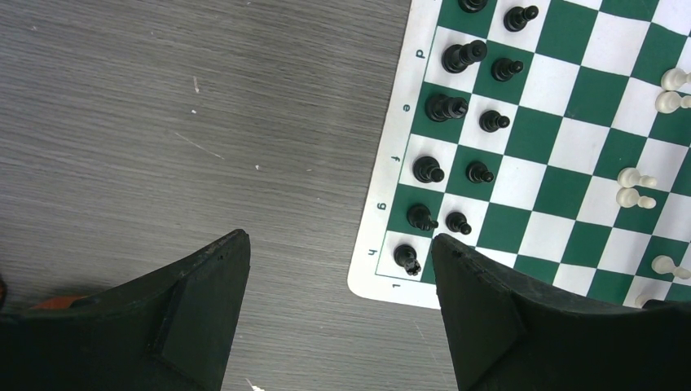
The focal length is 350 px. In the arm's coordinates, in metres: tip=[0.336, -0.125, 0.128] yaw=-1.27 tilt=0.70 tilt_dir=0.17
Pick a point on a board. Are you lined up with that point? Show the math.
Board: pixel (598, 48)
Spot straight below the gripper: (324, 194)
Gap right in the picture ≈ 0.197 m
Gap up in the picture ≈ 0.104 m
Picture right, in the arm's axes = (cos(yaw), sin(yaw)) = (cos(-1.27), sin(-1.27)) = (0.296, -0.955)
Picture up, in the arm's axes = (-sin(yaw), cos(yaw)) = (0.955, 0.296)
Move = gap right × picture right + gap up × picture up = 0.197 × (0.296, -0.955) + 0.104 × (0.955, 0.296) = (0.158, -0.157) m
New position = tip + move = (0.336, -0.125) + (0.158, -0.157) = (0.494, -0.282) m
Distance to move = √(0.158² + (-0.157)²) = 0.223 m
Lined up (within 0.02 m)? 0.223 ≥ 0.02, so no
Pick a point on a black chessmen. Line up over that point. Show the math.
Black chessmen: pixel (461, 56)
Spot straight below the gripper: (324, 194)
Gap right in the picture ≈ 0.086 m
Gap up in the picture ≈ 0.092 m
Picture right, in the arm's axes = (cos(yaw), sin(yaw)) = (cos(-1.27), sin(-1.27)) = (0.296, -0.955)
Picture up, in the arm's axes = (-sin(yaw), cos(yaw)) = (0.955, 0.296)
Move = gap right × picture right + gap up × picture up = 0.086 × (0.296, -0.955) + 0.092 × (0.955, 0.296) = (0.113, -0.055) m
New position = tip + move = (0.336, -0.125) + (0.113, -0.055) = (0.449, -0.180) m
Distance to move = √(0.113² + (-0.055)²) = 0.126 m
Already lined up (within 0.02 m)? 0.126 ≥ 0.02, so no
